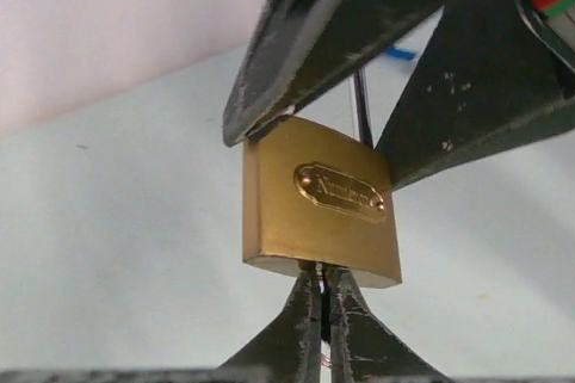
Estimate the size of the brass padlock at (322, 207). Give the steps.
Real size ≈ 4.2 cm
Edges: (322, 125), (322, 263)
Size in pixels = 263 - 125 = 138 px
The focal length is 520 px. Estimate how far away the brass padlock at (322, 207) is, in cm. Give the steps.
Depth = focal length · real size / size in pixels = 520 · 4.2 / 138 = 15.8 cm
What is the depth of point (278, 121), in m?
0.136
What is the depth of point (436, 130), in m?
0.168
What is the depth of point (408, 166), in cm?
17.3
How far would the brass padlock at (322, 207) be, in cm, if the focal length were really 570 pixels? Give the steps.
Depth = focal length · real size / size in pixels = 570 · 4.2 / 138 = 17.3 cm
